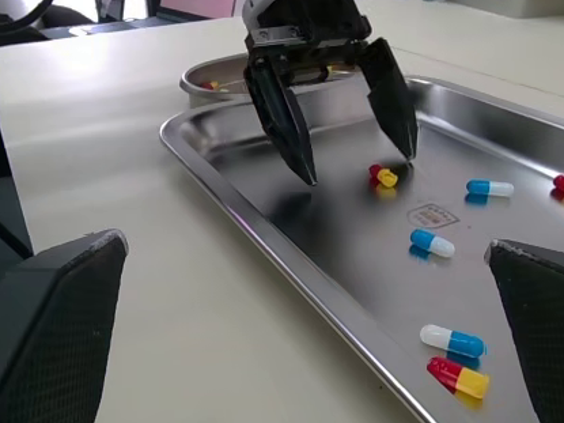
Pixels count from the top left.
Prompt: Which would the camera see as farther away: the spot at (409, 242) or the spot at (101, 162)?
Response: The spot at (101, 162).

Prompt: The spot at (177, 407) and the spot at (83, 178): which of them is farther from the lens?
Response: The spot at (83, 178).

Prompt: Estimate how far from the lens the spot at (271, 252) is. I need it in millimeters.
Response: 205 millimetres.

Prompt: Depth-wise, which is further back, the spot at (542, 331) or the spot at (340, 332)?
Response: The spot at (340, 332).

